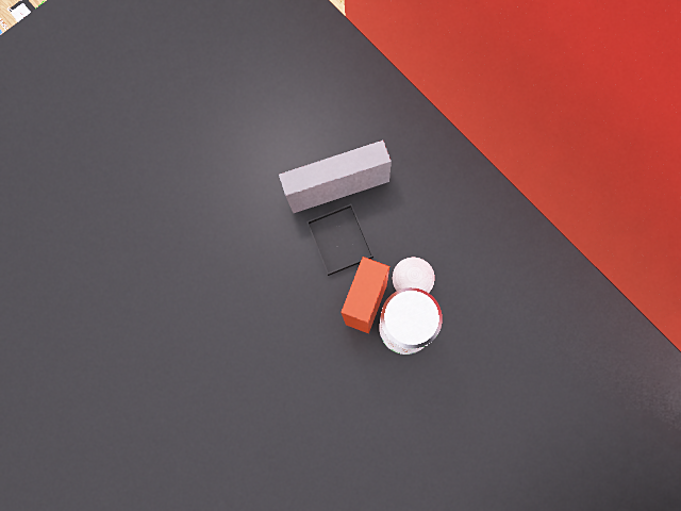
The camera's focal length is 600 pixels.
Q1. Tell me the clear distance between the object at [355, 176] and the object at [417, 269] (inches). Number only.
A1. 4.4

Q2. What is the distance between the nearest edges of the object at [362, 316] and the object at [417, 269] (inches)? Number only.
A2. 0.3

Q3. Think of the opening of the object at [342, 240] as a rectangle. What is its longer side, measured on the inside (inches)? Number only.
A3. 2.9

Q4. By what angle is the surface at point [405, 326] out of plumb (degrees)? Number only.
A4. 90

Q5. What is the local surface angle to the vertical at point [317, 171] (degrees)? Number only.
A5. 90

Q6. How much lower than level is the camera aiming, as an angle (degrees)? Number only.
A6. 77

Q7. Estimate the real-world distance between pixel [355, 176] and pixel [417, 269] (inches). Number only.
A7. 5.4

